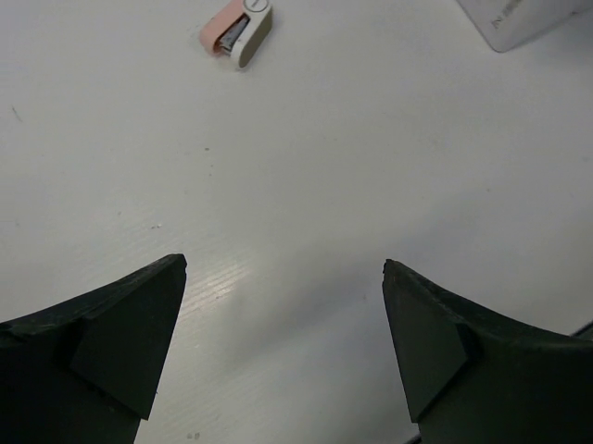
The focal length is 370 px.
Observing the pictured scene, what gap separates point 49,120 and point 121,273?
0.14 m

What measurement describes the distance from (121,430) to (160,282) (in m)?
0.04

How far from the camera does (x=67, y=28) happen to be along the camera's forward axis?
0.32m

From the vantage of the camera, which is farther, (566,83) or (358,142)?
(566,83)

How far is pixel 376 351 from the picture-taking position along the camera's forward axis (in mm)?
283

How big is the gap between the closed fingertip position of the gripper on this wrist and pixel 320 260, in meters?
0.15

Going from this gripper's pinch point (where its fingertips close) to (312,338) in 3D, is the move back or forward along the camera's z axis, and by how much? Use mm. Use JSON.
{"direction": "forward", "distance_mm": 132}

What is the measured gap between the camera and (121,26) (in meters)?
0.32

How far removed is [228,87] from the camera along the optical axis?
1.033 feet

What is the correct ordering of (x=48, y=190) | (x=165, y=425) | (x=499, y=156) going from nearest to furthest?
1. (x=165, y=425)
2. (x=48, y=190)
3. (x=499, y=156)

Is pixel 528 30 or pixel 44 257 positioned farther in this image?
pixel 528 30

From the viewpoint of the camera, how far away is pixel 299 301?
0.939ft

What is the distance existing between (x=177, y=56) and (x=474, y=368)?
0.33 meters

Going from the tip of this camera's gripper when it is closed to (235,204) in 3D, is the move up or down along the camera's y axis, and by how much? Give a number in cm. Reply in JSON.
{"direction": "up", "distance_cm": 3.3}

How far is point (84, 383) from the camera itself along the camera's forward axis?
8.1 cm

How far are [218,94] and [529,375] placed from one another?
12.19 inches

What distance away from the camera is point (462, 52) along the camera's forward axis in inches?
13.31

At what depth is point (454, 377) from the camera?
0.08 metres

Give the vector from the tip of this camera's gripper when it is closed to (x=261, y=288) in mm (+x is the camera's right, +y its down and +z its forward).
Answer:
(-21, 33, 136)

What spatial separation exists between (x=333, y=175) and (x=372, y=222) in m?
0.05

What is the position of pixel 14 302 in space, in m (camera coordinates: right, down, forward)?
(-0.213, 0.059, 0.271)

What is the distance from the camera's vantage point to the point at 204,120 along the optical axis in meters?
0.31

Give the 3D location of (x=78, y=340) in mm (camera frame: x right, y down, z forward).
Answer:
(-48, 25, 79)

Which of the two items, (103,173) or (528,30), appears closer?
(103,173)

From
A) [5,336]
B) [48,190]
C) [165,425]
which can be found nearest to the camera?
[5,336]

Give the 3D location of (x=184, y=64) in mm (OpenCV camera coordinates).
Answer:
(-98, -141, 316)

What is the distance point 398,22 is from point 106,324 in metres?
0.36
